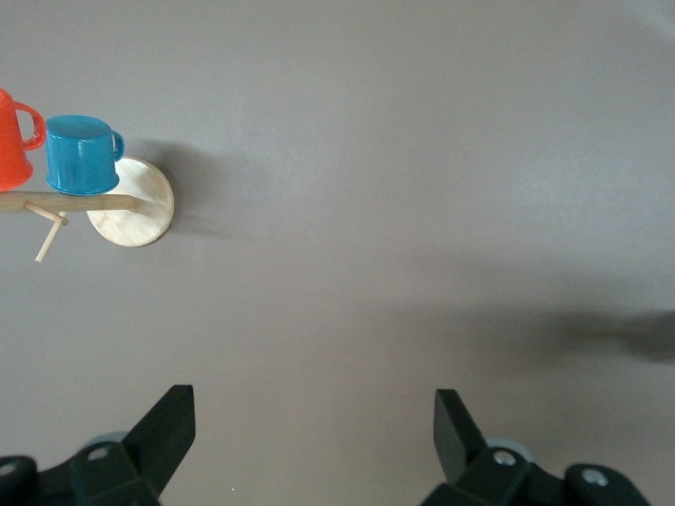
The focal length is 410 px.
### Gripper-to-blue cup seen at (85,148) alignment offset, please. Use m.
0.271 m to the left, 0.157 m up

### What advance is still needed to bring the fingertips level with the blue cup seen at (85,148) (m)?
0.296 m

